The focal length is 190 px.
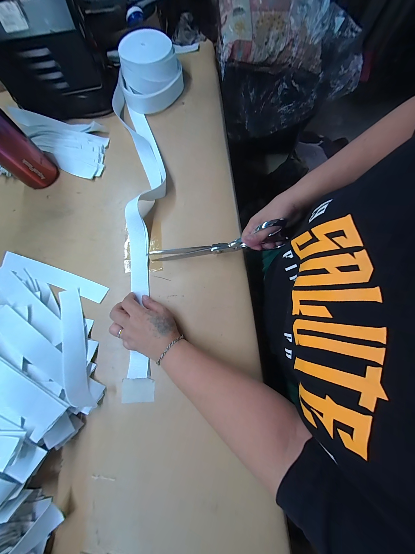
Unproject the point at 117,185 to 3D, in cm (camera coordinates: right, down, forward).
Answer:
(-19.1, -19.3, 40.9)

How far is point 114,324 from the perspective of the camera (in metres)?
0.308

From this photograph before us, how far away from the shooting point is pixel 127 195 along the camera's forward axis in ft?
1.324

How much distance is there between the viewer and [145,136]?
16.78 inches

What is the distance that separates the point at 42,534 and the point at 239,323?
37.6 centimetres

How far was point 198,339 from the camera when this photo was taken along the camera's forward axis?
0.321 meters

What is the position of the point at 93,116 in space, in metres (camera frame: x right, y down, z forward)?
(-0.267, -0.374, 0.451)

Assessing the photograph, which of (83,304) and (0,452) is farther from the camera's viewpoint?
(83,304)

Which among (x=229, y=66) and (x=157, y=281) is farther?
(x=229, y=66)

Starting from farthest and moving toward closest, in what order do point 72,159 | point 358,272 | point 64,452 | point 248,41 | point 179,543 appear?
point 248,41, point 72,159, point 64,452, point 179,543, point 358,272

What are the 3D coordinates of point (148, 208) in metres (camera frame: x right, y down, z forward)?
(-0.118, -0.139, 0.388)

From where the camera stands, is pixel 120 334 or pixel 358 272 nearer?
pixel 358 272

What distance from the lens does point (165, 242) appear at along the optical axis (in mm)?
379

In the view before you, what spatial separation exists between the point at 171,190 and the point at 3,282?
35.2 cm

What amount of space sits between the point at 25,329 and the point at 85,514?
27.8 centimetres

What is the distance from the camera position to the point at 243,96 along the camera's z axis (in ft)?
1.847

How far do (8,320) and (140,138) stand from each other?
16.37 inches

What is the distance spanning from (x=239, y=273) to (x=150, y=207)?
0.731 feet

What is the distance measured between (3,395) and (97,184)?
38.4 cm

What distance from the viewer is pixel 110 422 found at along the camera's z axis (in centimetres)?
30.0

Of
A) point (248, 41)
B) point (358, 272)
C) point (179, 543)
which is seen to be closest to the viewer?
point (358, 272)

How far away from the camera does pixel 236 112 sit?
22.10 inches

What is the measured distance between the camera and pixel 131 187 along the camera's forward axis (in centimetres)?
41.0
